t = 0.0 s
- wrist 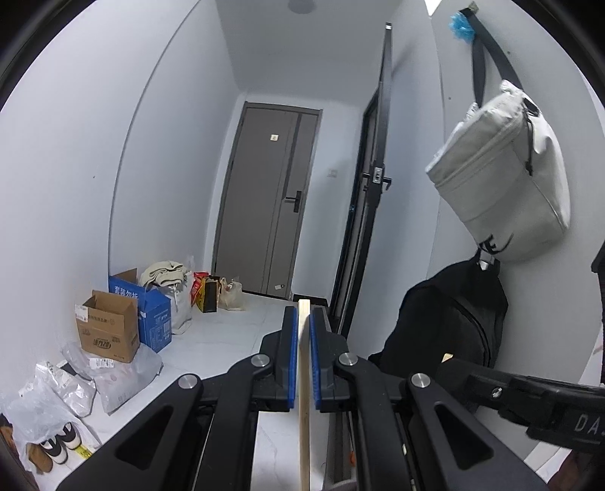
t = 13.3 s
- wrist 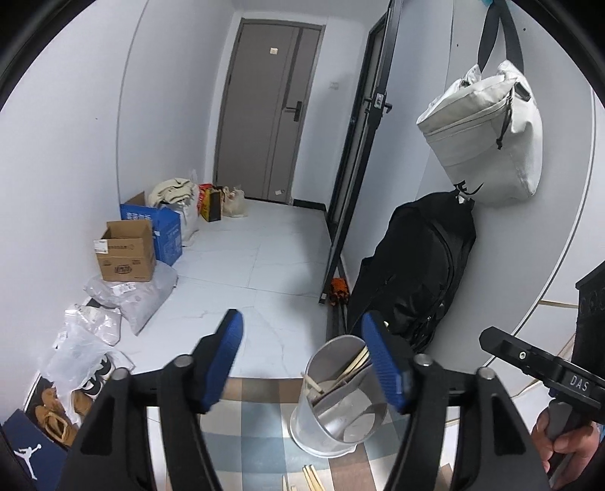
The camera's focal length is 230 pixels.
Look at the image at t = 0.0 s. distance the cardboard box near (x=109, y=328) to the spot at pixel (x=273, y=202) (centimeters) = 191.3
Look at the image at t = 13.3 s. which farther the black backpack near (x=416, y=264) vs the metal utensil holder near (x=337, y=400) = black backpack
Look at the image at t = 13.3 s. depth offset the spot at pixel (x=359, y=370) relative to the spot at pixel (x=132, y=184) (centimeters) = -76.1
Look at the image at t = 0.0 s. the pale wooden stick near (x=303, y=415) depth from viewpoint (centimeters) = 11.0
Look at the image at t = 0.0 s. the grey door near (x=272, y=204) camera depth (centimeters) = 230.4
